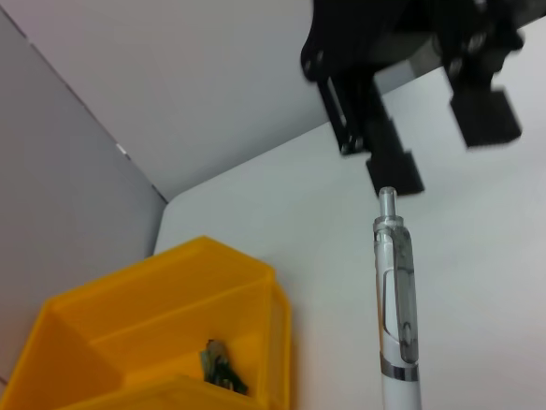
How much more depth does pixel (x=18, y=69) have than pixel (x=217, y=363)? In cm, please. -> 17.4
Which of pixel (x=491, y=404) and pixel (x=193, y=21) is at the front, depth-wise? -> pixel (x=491, y=404)
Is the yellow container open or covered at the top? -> It is open at the top.
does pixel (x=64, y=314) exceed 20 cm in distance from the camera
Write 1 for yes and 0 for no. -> 1
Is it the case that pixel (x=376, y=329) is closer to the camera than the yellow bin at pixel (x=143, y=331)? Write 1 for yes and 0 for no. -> 1
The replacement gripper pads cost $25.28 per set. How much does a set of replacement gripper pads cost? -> A set of replacement gripper pads costs $25.28.
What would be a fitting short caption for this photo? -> Black gripper above a white surface
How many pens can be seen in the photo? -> There is one pen.
